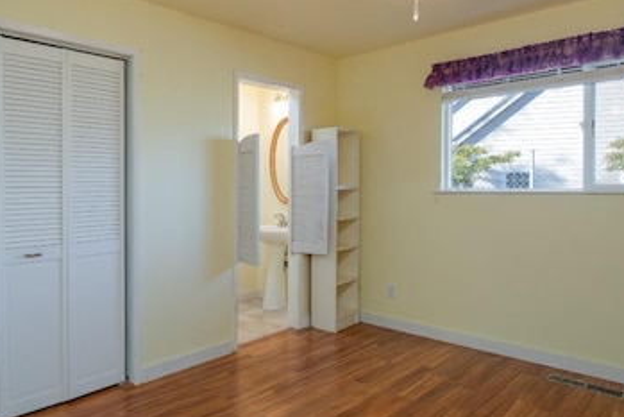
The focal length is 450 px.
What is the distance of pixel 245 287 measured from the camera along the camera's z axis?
520cm

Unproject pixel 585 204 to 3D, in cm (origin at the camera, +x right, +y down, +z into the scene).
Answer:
(179, -3, 353)

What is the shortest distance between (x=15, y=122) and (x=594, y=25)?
12.2 feet

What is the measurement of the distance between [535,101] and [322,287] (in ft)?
7.26

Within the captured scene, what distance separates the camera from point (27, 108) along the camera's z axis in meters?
2.28

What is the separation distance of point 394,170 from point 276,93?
1.73 m

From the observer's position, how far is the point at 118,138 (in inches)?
109

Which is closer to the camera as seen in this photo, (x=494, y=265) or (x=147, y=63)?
(x=147, y=63)

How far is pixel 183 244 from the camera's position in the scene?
3.12 m

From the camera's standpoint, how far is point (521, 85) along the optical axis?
3.72 metres

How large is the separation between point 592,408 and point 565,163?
1613 millimetres

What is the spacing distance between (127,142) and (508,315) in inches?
123

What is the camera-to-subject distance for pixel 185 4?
294cm

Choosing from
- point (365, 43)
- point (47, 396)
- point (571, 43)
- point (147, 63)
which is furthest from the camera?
point (365, 43)

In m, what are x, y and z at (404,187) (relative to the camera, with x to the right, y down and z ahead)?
(0.77, -0.20, 4.27)

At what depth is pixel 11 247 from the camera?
2.23m

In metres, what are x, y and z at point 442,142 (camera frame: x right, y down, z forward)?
(1.03, -0.56, 4.07)

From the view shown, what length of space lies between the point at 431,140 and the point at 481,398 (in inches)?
80.4

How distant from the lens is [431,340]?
410 cm

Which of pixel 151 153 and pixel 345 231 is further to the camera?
pixel 345 231

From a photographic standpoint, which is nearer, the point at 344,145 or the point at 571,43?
the point at 571,43

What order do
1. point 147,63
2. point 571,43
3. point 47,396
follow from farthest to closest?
point 571,43, point 147,63, point 47,396

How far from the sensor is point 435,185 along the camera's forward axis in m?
4.12
